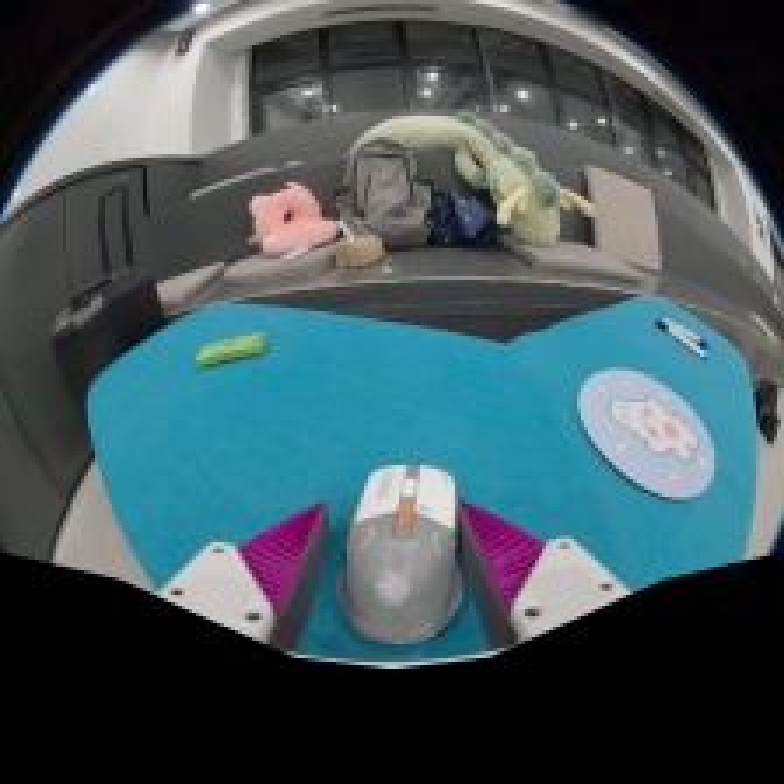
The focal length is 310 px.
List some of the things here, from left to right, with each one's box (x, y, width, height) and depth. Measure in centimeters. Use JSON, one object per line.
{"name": "gray seat cushion", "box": [158, 262, 66, 50], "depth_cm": 81.7}
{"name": "green box", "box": [196, 332, 70, 36], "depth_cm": 39.5}
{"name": "gray seat cushion", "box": [224, 245, 112, 39], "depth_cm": 83.7}
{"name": "pink neck pillow", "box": [248, 182, 92, 74], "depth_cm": 101.2}
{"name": "gray backpack", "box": [336, 140, 98, 108], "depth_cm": 89.5}
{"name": "beige pouch", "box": [336, 234, 49, 36], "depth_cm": 80.5}
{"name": "green dragon plush toy", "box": [350, 112, 245, 133], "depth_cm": 82.3}
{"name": "dark blue bag", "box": [427, 192, 70, 53], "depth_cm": 94.8}
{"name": "gray seat cushion", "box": [497, 234, 147, 50], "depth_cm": 79.8}

